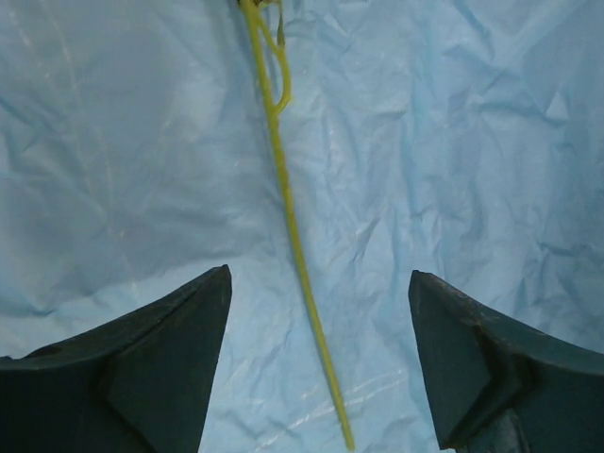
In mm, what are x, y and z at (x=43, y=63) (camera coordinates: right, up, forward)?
(-125, 79, 203)

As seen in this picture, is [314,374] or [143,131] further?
[314,374]

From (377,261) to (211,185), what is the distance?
0.110 m

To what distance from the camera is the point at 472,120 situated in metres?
0.259

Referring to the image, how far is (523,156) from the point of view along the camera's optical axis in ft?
0.877

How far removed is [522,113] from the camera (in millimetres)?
264

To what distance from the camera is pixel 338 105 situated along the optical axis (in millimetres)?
237

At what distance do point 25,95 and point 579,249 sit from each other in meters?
0.358

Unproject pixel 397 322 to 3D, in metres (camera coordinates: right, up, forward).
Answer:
(0.064, -0.063, 0.265)

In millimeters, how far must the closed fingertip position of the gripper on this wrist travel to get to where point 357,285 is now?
110

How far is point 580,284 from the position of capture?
0.942 ft

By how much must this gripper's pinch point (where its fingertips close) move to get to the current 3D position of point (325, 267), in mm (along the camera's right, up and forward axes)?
(8, -5, 98)

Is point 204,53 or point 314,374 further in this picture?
point 314,374

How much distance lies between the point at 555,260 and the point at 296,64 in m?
0.225

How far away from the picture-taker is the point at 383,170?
24.8cm

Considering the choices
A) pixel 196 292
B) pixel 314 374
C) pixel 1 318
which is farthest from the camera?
pixel 314 374

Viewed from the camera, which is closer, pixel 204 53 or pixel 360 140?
pixel 204 53

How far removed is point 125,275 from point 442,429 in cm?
17.4

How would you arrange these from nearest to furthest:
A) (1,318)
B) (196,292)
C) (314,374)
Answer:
(196,292)
(1,318)
(314,374)

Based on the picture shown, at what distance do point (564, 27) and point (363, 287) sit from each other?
0.216 m

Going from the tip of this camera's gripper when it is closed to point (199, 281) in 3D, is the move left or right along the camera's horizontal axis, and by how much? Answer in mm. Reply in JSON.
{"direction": "left", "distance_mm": 38}

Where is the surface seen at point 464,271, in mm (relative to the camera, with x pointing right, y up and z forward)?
(111, -31, 270)

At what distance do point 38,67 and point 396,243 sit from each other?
0.701ft

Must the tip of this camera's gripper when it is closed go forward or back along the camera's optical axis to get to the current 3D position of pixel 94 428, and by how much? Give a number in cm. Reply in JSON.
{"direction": "back", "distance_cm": 8.4}

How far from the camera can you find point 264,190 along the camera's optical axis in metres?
0.232

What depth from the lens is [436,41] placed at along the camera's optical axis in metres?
0.248

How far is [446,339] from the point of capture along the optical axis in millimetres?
103
